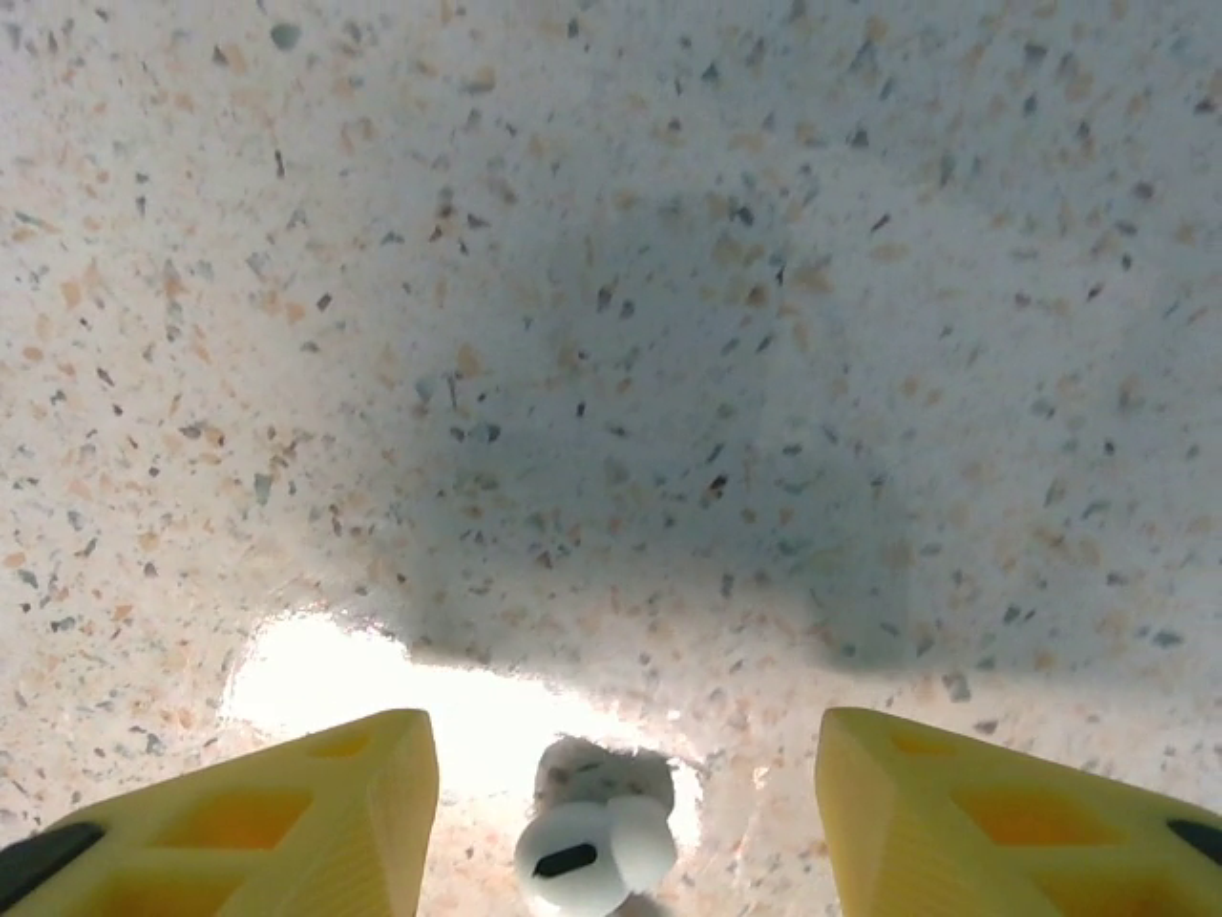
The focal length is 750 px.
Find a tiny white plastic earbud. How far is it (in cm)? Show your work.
Pixel: (594, 849)
Opposite edges: (518, 867), (674, 849)
Size in pixels = √((674 − 518)² + (867 − 849)²) = 157 px
True size ≈ 2.2 cm
Depth = focal length × true size / size in pixels = 750 × 2.2 / 157 = 10.5 cm
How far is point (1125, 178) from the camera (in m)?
0.088
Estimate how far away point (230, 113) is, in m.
0.092
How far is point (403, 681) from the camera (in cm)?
10.9
